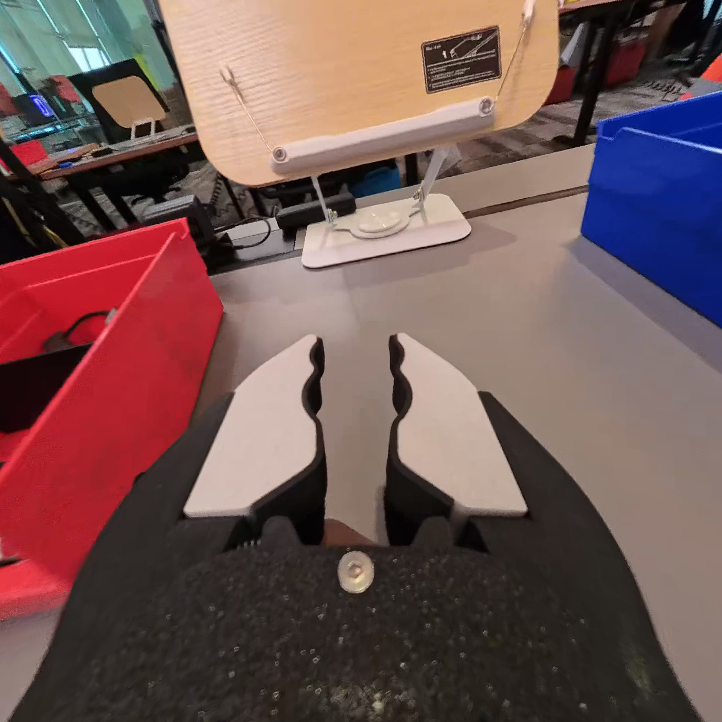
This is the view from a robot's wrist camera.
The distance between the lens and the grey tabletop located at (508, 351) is 0.244 meters.
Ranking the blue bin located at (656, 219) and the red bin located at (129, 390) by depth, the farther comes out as the blue bin.
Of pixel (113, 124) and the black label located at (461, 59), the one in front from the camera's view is the black label located at (461, 59).
